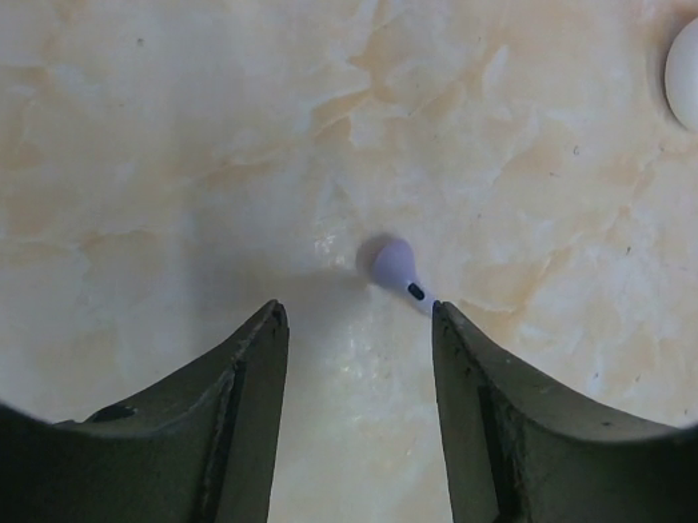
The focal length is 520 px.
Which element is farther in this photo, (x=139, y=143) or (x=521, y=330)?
(x=521, y=330)

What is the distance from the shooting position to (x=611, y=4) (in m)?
0.197

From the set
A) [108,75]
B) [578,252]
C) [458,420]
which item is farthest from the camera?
[578,252]

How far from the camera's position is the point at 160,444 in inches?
2.28

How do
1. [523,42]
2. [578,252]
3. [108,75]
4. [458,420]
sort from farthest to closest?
[578,252] > [523,42] > [108,75] > [458,420]

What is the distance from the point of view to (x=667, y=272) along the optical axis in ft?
0.744

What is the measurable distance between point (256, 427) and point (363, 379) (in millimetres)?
70

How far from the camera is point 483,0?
175mm

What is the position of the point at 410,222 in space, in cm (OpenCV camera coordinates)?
(2.0, -1.3, 17.4)

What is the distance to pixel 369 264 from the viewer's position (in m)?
0.169

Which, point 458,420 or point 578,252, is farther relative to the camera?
point 578,252

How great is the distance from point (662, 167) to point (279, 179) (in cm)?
16.8

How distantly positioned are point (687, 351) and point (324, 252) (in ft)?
0.612

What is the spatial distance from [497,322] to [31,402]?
0.488 ft

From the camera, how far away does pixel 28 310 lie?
0.437 ft

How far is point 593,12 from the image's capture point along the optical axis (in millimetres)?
194

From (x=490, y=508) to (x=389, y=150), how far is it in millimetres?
114

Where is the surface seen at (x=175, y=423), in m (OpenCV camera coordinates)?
(-0.022, 0.021, 0.068)

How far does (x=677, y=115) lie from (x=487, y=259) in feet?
0.356

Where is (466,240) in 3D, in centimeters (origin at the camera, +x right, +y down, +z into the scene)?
(4.1, -0.7, 18.3)

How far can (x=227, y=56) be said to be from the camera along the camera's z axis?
14.5cm

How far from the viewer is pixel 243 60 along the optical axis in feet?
0.481

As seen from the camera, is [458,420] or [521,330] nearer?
[458,420]
